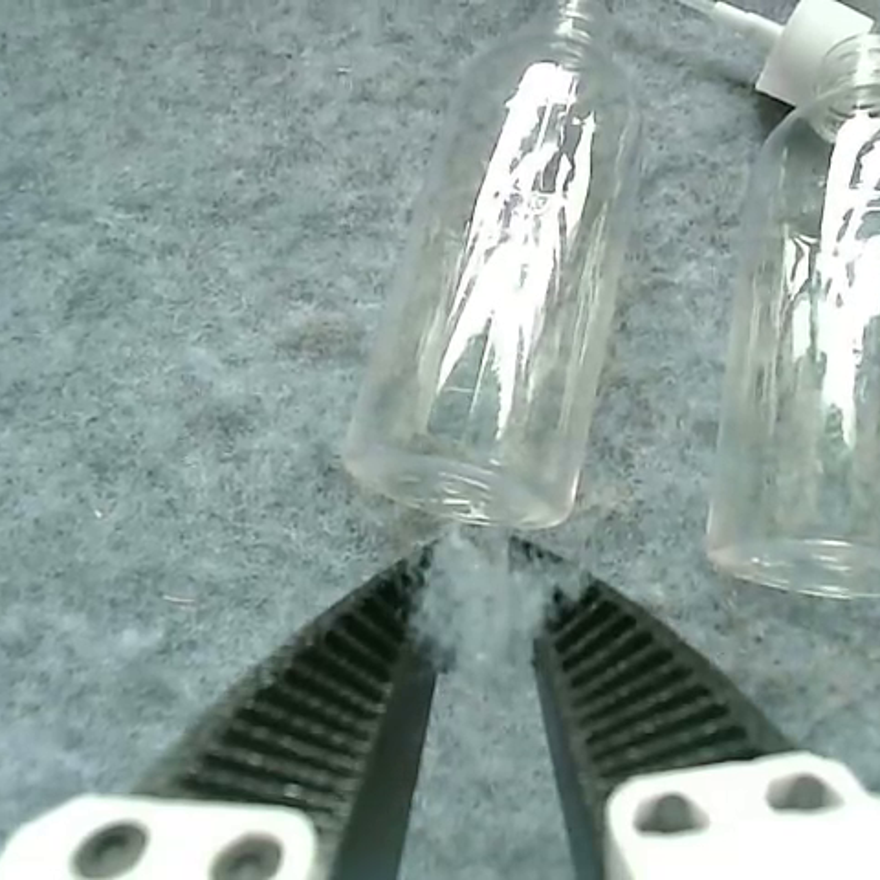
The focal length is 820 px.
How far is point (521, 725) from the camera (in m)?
0.153
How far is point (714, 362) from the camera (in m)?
0.176
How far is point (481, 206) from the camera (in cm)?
15.2
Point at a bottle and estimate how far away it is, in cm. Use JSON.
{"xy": [844, 448], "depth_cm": 13.5}
